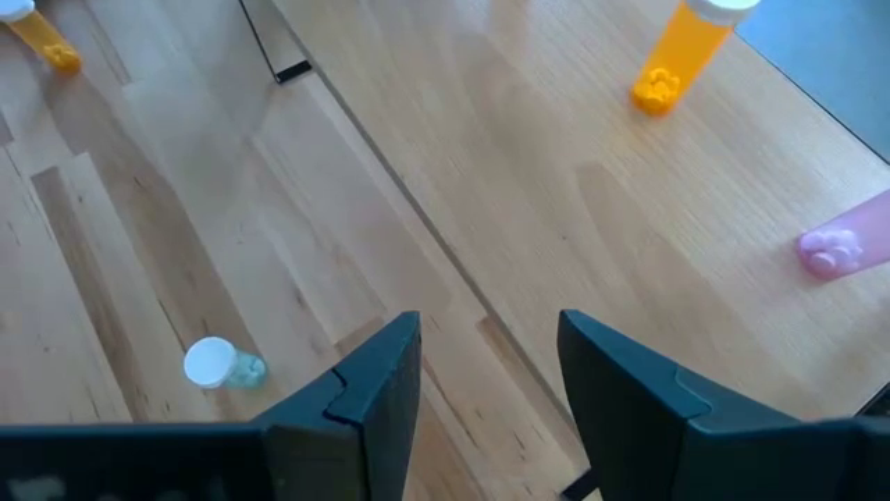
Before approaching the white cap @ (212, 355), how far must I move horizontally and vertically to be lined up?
0.146 m left and 0.088 m down should do it.
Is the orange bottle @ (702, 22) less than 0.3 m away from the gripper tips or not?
Yes
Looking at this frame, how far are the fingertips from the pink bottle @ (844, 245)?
My estimate: 0.165 m.
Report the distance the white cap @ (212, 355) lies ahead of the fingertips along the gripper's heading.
Around 0.119 m to go.
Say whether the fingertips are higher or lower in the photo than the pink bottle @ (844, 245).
The fingertips are lower in the photo.
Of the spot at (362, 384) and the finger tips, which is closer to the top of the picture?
The finger tips are nearer the top of the picture than the spot at (362, 384).
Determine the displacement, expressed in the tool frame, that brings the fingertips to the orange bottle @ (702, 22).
Measured from the fingertips in the gripper frame, the orange bottle @ (702, 22) lies 0.082 m right, 0.077 m up and 0.089 m forward.
